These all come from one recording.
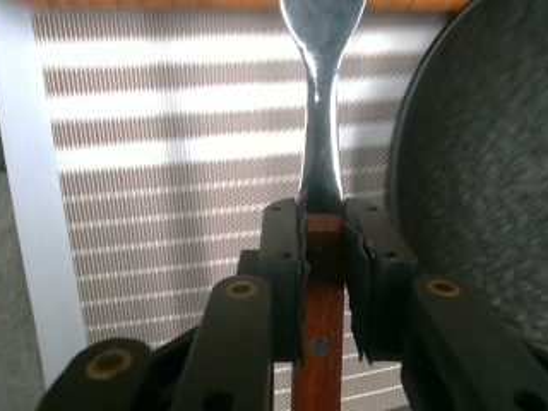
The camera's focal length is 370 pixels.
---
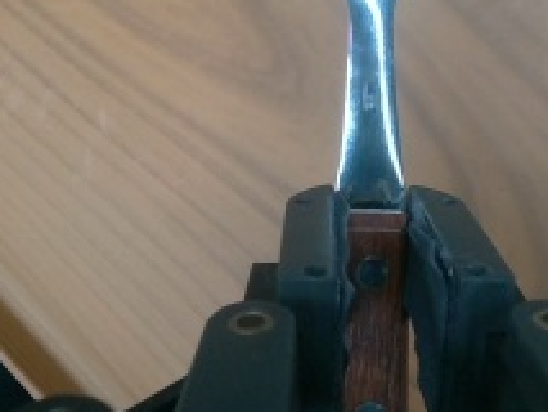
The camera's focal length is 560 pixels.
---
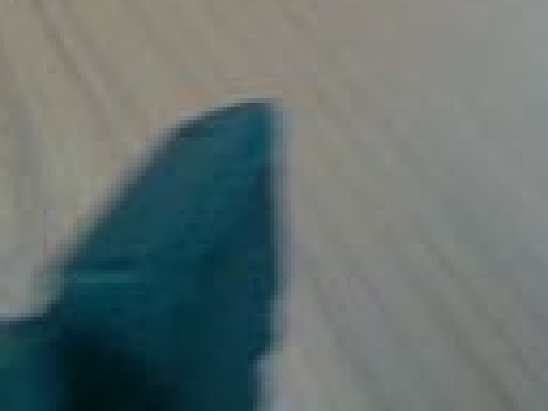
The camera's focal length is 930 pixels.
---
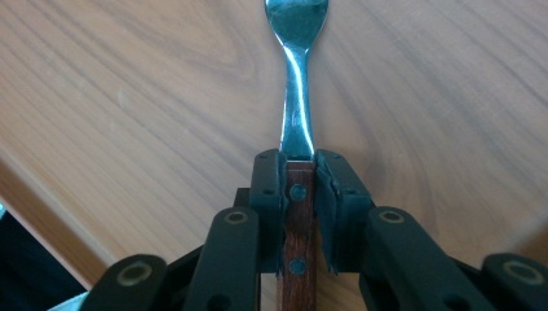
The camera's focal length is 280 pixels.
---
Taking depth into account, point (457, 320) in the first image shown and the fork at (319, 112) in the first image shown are 2 inches apart.
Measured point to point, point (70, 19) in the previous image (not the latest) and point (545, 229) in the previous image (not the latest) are 5 inches apart.
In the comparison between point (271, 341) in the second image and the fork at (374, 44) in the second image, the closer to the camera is point (271, 341) in the second image.
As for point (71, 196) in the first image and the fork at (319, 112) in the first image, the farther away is point (71, 196) in the first image.
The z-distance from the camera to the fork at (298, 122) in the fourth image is 4 inches.
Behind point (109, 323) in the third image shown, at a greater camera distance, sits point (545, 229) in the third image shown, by 4 inches.
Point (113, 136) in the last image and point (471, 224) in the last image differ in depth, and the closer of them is point (471, 224) in the last image.
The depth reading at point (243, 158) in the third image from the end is 7 inches.
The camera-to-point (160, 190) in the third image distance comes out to 3 inches.
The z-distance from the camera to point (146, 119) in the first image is 7 inches.
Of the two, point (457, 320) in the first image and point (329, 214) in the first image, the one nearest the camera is point (457, 320) in the first image.
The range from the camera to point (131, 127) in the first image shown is 7 inches.
